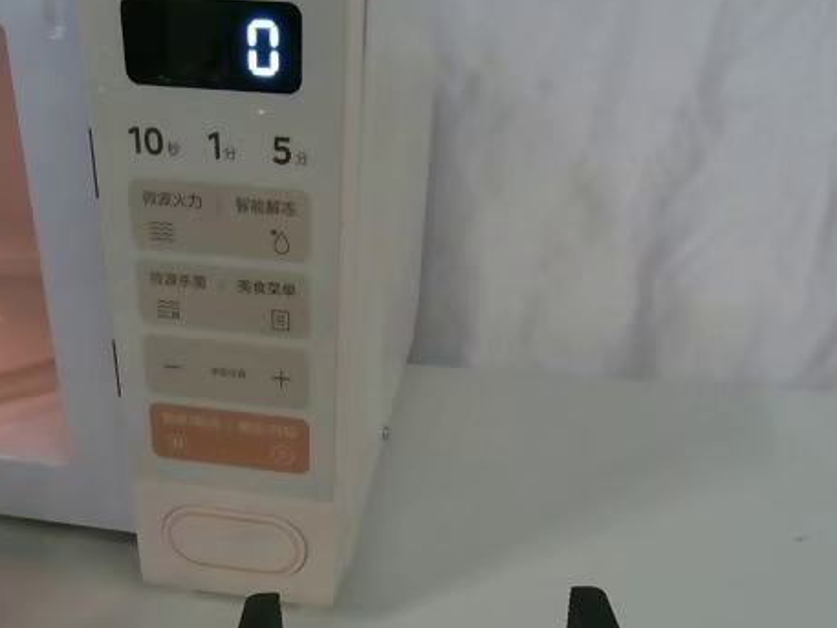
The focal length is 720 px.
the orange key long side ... 6 centimetres
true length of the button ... 6 centimetres
